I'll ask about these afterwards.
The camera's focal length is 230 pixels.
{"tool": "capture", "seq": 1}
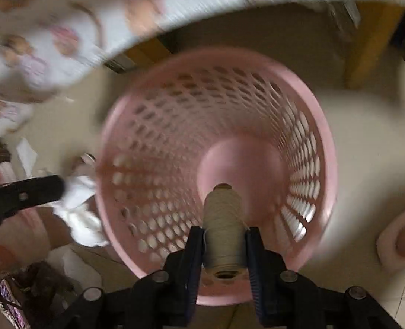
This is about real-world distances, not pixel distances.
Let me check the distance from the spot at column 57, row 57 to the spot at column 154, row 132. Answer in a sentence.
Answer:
The spot at column 154, row 132 lies at a distance from the spot at column 57, row 57 of about 0.184 metres.
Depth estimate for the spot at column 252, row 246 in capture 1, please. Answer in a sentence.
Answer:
The range from the camera to the spot at column 252, row 246 in capture 1 is 0.097 metres.
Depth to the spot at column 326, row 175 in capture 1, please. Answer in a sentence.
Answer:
Seen from the camera, the spot at column 326, row 175 in capture 1 lies at a depth of 0.156 metres.
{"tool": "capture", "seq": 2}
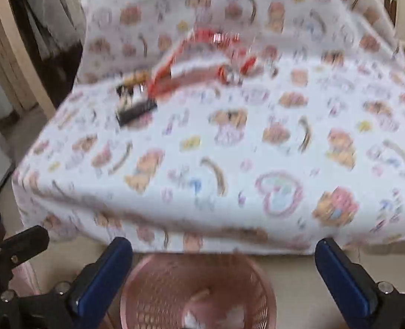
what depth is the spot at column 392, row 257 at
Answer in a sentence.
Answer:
Relative to the camera, the spot at column 392, row 257 sits at a depth of 0.408 metres.
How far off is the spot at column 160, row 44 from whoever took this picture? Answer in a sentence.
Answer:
Along the camera's viewing axis, the spot at column 160, row 44 is 0.304 metres out.
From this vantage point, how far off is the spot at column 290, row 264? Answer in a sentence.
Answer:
The spot at column 290, row 264 appears at a camera distance of 0.476 metres.
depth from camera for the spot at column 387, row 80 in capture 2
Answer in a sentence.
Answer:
By my estimate, the spot at column 387, row 80 in capture 2 is 0.228 metres from the camera.
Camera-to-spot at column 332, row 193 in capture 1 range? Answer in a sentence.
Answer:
The camera sees the spot at column 332, row 193 in capture 1 at a depth of 0.152 metres.
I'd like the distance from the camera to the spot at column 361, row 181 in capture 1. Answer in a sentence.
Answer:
The spot at column 361, row 181 in capture 1 lies at roughly 0.313 metres from the camera.
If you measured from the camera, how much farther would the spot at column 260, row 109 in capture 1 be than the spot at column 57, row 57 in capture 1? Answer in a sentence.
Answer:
The spot at column 260, row 109 in capture 1 is farther from the camera than the spot at column 57, row 57 in capture 1 by 0.169 metres.
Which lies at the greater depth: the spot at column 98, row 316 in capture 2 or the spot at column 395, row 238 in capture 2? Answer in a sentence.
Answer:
Between the spot at column 395, row 238 in capture 2 and the spot at column 98, row 316 in capture 2, the one that lies farther from the camera is the spot at column 395, row 238 in capture 2.
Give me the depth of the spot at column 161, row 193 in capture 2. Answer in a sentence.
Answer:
The camera's distance to the spot at column 161, row 193 in capture 2 comes out to 0.171 metres.
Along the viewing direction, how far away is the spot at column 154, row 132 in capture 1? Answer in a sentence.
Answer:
The distance between the lens and the spot at column 154, row 132 in capture 1 is 0.293 metres.
